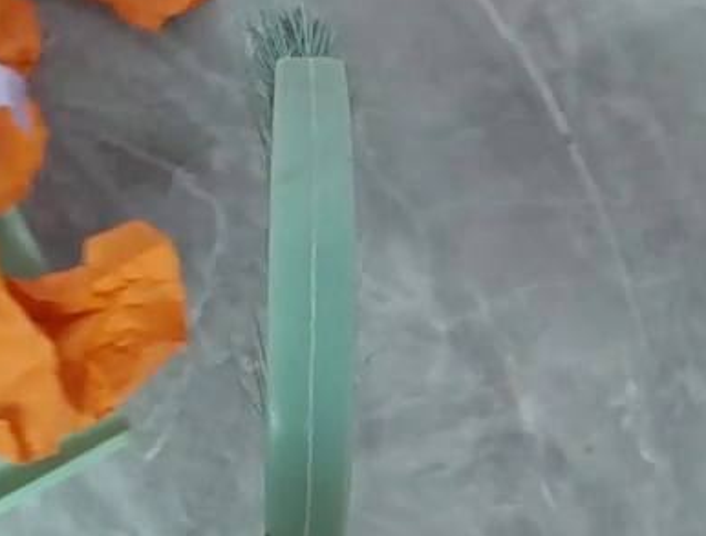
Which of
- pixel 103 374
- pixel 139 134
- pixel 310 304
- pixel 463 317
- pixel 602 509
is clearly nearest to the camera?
pixel 310 304

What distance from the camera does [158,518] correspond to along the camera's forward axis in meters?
0.327

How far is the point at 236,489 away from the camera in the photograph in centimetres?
34.0

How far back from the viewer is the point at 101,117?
32.9cm

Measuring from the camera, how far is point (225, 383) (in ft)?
1.119

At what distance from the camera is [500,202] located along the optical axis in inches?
15.51

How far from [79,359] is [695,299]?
36.6 cm

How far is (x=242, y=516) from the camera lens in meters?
0.340

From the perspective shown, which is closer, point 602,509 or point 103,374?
point 103,374

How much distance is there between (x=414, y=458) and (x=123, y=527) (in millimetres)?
143

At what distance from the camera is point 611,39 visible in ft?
1.409

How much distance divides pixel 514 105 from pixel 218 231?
17.3 cm

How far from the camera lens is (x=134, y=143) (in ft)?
1.095

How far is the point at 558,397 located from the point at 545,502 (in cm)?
5.7

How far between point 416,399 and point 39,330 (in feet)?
0.675

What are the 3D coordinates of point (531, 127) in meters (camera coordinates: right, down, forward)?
(0.096, -0.076, 0.404)

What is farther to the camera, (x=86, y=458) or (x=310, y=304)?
(x=86, y=458)

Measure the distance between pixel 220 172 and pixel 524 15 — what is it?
19.5cm

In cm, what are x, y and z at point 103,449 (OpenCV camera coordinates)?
(-7.8, 5.7, 22.9)

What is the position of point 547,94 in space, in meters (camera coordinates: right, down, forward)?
(0.108, -0.095, 0.409)

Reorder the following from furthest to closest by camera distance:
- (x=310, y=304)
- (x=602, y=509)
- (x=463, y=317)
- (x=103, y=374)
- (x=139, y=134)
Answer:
(x=602, y=509)
(x=463, y=317)
(x=139, y=134)
(x=103, y=374)
(x=310, y=304)

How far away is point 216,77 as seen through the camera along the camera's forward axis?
0.348m

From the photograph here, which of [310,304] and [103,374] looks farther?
[103,374]
